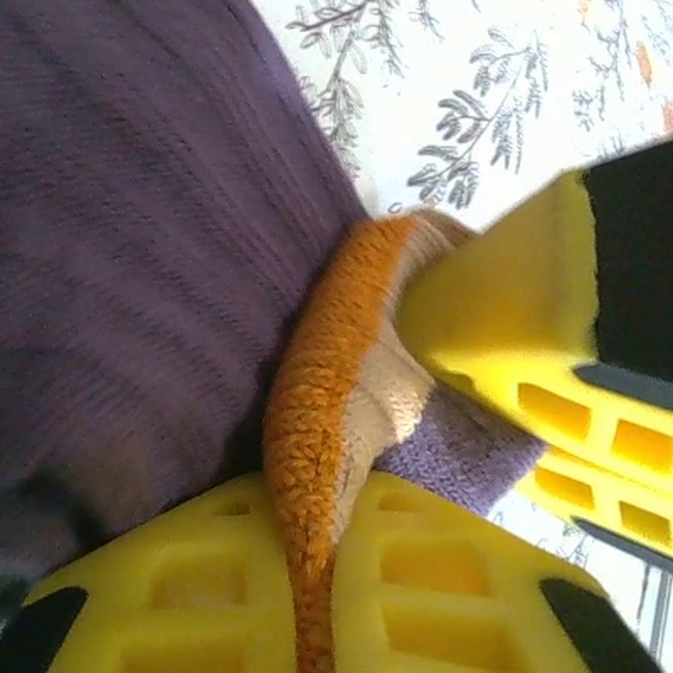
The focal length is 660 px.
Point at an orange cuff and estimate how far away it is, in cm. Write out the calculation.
Pixel: (318, 370)
Edge pixels: (268, 407), (385, 449)
Size in the image = sqrt((385 - 268)^2 + (449 - 407)^2) = 124 px
Real size ≈ 1.7 cm
Depth = focal length * real size / size in the image = 660 * 1.7 / 124 = 9.0 cm
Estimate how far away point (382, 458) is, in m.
0.090
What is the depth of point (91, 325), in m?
0.085
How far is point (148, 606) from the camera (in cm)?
6.4
